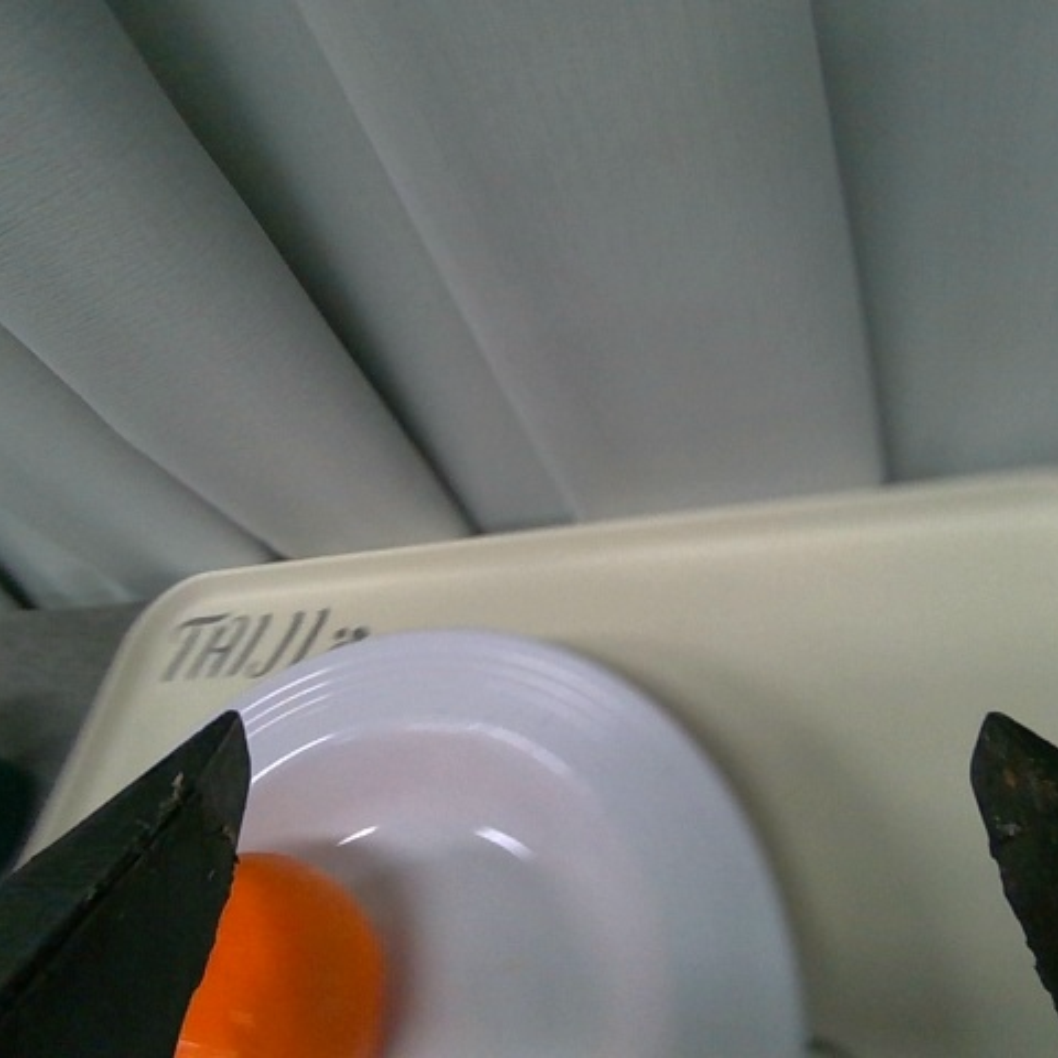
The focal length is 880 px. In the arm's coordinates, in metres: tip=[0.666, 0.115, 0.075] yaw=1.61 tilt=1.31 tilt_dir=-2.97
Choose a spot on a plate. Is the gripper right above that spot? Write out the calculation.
Plate: pixel (556, 869)
Spot straight below the gripper: (835, 1045)
Offset right in the picture ≈ -0.066 m
Offset up in the picture ≈ 0.051 m
Picture right, in the arm's axes = (cos(yaw), sin(yaw)) = (cos(1.61), sin(1.61)) = (-0.039, 0.999)
Picture up, in the arm's axes = (-sin(yaw), cos(yaw)) = (-0.999, -0.039)
Move = offset right × picture right + offset up × picture up = -0.066 × (-0.039, 0.999) + 0.051 × (-0.999, -0.039) = (-0.048, -0.068) m
Target = tip + move = (0.666, 0.115) + (-0.048, -0.068) = (0.618, 0.047) m
Length of the move = √((-0.048)² + (-0.068)²) = 0.083 m
Lined up (within 0.02 m)? 0.083 ≥ 0.02, so no
